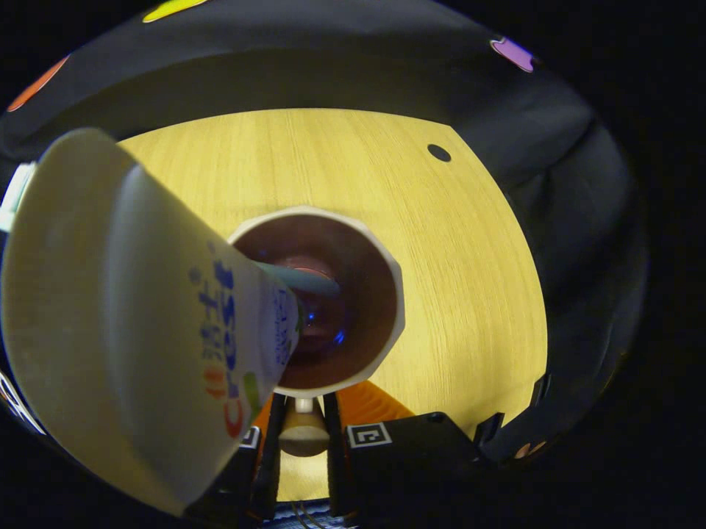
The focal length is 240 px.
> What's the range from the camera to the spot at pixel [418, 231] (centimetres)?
Approximately 34.8 centimetres.
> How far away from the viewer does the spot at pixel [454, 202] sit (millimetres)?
Approximately 385 millimetres.
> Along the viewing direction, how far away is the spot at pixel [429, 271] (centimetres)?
Approximately 33.3 centimetres.
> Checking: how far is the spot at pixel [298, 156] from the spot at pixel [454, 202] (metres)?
Approximately 0.280 metres.
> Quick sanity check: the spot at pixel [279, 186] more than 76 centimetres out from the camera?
No.
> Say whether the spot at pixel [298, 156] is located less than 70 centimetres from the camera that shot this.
Yes.
